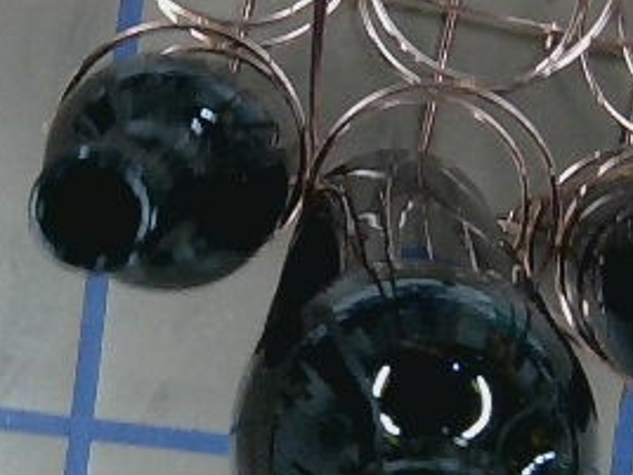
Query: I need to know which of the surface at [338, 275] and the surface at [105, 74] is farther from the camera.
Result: surface at [105, 74]
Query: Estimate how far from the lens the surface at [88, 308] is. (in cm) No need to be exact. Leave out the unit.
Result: 48
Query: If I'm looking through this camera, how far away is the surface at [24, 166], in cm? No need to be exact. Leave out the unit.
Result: 48
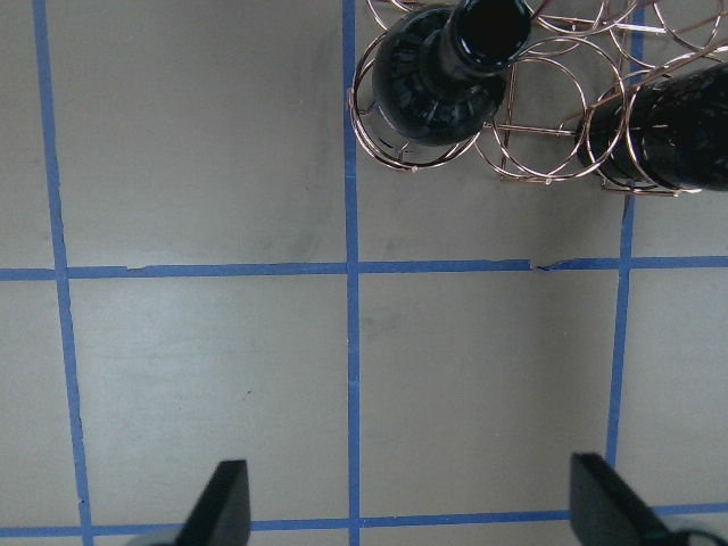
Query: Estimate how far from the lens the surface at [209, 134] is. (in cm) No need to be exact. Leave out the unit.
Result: 43
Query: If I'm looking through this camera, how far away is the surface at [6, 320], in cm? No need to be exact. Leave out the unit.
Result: 44
